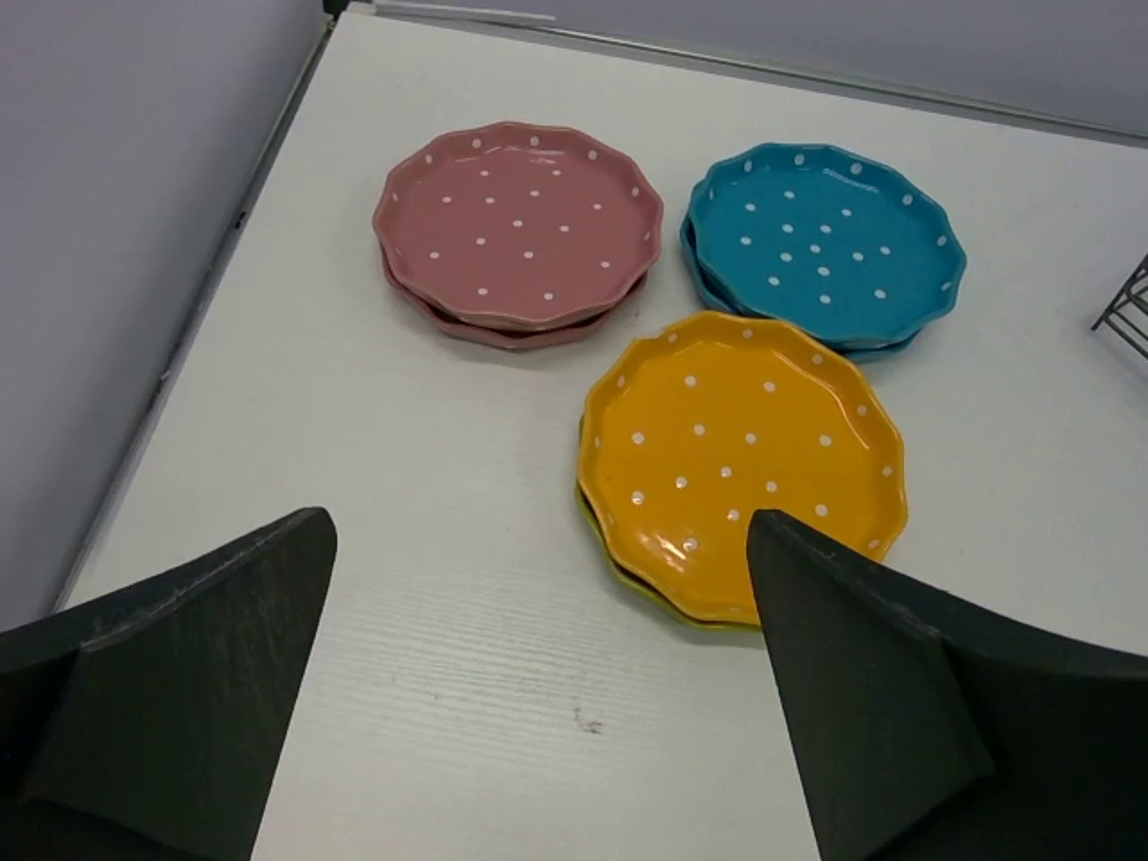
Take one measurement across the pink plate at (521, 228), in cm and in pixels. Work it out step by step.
Physical size ~ 18.7 cm
Edges: (375, 214), (658, 238)
Apparent size = sqrt((658 - 375)**2 + (238 - 214)**2) = 284 px
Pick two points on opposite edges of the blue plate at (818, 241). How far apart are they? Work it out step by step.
Physical size ~ 18.8 cm
Edges: (697, 194), (957, 293)
Apparent size = sqrt((957 - 697)**2 + (293 - 194)**2) = 278 px
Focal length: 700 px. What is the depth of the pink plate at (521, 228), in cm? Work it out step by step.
Depth = focal length * physical size / apparent size = 700 * 18.7 / 284 = 46.1 cm
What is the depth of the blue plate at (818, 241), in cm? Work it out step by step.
Depth = focal length * physical size / apparent size = 700 * 18.8 / 278 = 47.3 cm
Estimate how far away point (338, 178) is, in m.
0.525
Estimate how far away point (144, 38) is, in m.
0.431
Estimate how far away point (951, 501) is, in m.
0.444
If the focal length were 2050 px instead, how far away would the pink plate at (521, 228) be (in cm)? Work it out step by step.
Depth = focal length * physical size / apparent size = 2050 * 18.7 / 284 = 135.0 cm
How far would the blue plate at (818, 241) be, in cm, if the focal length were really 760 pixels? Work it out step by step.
Depth = focal length * physical size / apparent size = 760 * 18.8 / 278 = 51.4 cm
